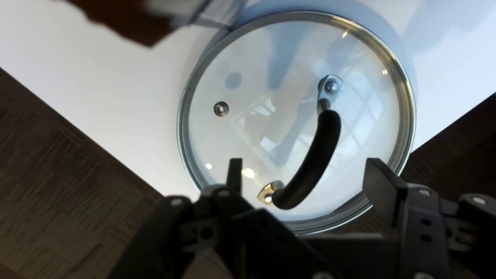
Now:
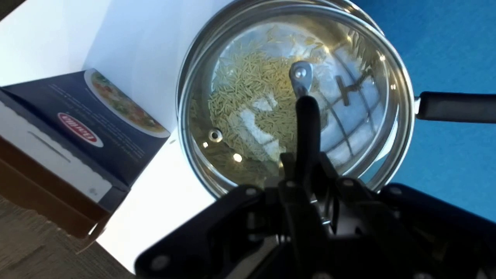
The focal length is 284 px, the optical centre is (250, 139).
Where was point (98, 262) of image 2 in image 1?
hidden
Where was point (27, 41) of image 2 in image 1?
out of view
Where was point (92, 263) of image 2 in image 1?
hidden
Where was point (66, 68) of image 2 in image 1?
out of view
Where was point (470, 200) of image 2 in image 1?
out of view
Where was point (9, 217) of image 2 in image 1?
[62, 218]
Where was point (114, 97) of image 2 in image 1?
out of view
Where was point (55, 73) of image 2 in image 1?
out of view
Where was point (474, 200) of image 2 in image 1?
out of view
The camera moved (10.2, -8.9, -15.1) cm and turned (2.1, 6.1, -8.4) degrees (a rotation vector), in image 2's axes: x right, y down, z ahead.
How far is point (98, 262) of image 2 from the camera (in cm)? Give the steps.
In image 1: hidden, so can't triangulate
Estimated depth: about 117.1 cm
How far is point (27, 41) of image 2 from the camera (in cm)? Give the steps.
In image 1: out of view, so can't triangulate
Estimated depth: about 30.2 cm
